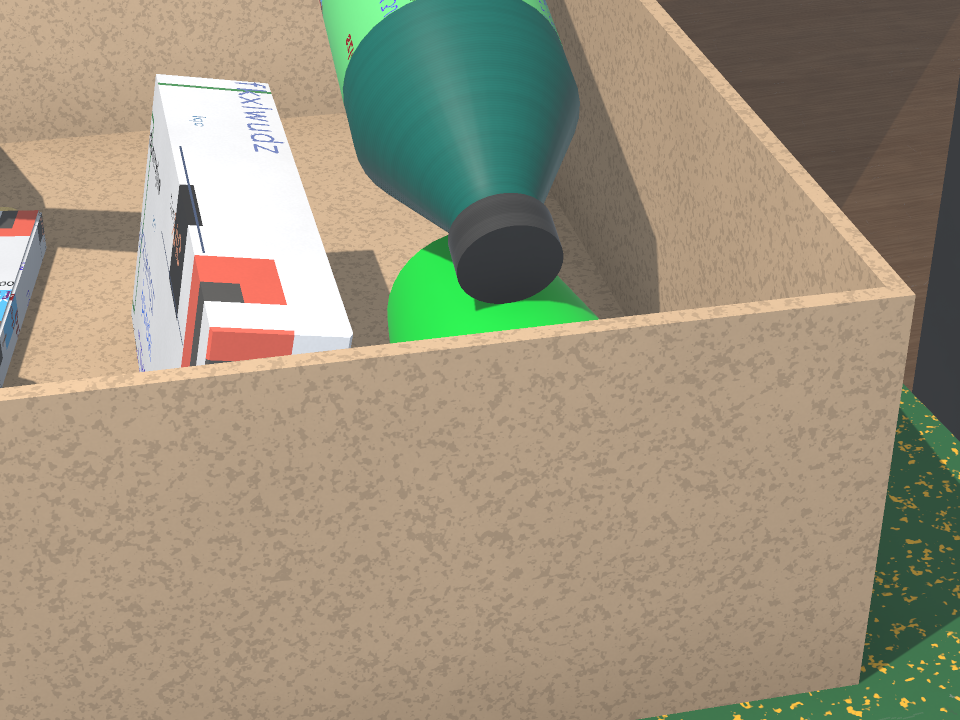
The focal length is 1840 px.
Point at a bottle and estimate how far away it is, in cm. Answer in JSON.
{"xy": [463, 125], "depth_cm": 51.2}
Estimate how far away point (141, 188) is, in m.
0.74
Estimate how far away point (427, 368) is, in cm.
41.2
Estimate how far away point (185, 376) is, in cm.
40.0
